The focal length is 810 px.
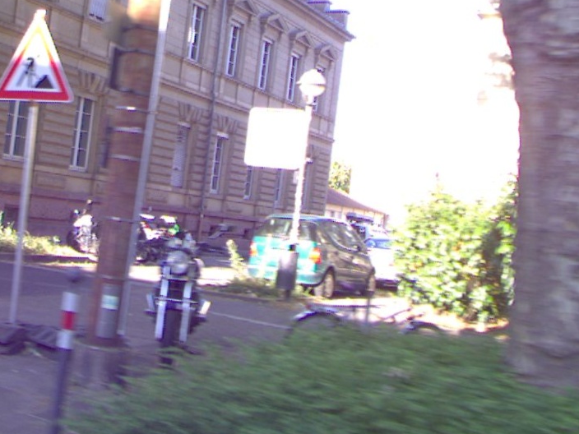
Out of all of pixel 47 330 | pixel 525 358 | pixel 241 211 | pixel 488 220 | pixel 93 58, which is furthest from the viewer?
pixel 241 211

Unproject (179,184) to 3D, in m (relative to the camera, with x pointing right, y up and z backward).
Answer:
(-4.03, 1.13, -29.09)

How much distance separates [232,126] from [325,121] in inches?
357

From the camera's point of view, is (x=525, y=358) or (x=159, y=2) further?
(x=159, y=2)

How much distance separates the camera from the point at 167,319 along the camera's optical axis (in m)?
6.81

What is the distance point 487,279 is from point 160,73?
7.52m

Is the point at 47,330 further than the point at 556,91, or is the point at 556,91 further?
the point at 47,330

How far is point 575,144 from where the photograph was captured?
4.66 meters

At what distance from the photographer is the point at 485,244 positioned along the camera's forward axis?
12046 millimetres

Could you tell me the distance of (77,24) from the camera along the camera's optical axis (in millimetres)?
22850

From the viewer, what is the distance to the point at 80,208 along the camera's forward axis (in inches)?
938

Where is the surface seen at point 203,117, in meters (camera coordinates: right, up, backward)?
(-3.20, 3.50, -29.41)

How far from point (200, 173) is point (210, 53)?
4.29 metres

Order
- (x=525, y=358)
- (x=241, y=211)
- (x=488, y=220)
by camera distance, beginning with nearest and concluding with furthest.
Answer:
(x=525, y=358)
(x=488, y=220)
(x=241, y=211)

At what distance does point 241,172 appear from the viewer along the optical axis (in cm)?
3246

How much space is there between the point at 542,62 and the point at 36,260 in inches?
558

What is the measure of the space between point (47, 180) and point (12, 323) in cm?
1419

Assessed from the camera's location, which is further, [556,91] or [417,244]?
[417,244]

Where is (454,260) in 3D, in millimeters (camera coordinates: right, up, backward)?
(2326, -599, -12346)

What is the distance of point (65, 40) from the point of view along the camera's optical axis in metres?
22.4

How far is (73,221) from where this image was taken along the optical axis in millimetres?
24060

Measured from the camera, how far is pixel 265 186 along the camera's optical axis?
34411 millimetres

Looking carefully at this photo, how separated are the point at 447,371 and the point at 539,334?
0.82m
